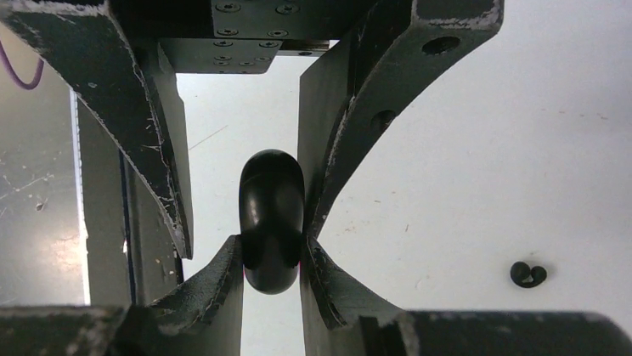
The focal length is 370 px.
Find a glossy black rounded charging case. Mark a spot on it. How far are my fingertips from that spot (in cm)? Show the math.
Where the fingertips would meet: at (273, 244), depth ≈ 14.9 cm
Glossy black rounded charging case: at (272, 219), depth ≈ 12.9 cm
Ahead = object depth − fingertip depth = 12.9 − 14.9 = -2.0 cm
Right of the fingertips ≈ 0.0 cm
Down from the fingertips ≈ -1.1 cm
Distance = √(ahead² + right² + down²) = √((-2.0)² + 0.0² + (-1.1)²) = 2.3 cm
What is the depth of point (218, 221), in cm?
40.1
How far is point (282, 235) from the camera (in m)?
0.132
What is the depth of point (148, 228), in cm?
42.1
